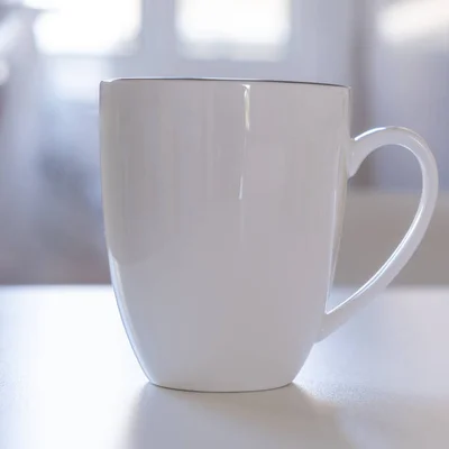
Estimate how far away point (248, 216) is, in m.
0.577
